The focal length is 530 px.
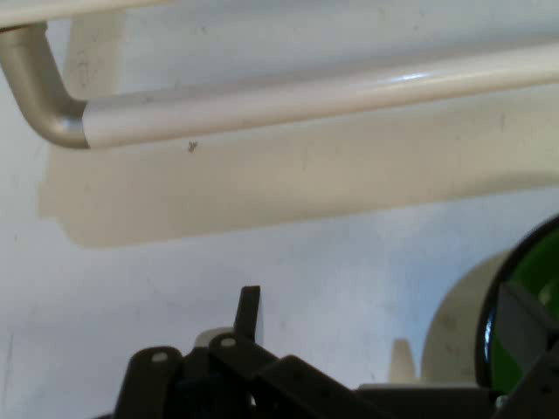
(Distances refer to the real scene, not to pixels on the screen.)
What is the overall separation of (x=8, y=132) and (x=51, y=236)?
0.076 meters

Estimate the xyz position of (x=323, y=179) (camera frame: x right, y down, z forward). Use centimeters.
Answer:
(2.5, -1.7, 30.5)

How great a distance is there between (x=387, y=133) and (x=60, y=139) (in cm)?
18.5

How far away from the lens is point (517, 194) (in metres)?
0.295

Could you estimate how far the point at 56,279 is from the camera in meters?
0.300

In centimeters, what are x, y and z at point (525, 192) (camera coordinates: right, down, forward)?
(13.5, -0.9, 29.5)

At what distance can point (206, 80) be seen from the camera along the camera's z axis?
328 millimetres

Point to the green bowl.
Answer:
(533,289)

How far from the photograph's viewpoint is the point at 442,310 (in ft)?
0.914

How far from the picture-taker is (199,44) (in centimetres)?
33.7

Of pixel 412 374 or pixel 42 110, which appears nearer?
pixel 42 110

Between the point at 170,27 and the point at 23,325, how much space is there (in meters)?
0.201

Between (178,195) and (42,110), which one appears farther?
(178,195)

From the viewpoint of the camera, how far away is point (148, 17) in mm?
347

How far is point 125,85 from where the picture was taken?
33.2 centimetres

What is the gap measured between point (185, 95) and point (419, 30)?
0.626 feet

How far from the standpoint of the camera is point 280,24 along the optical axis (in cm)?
33.7

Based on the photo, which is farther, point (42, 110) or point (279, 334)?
point (279, 334)
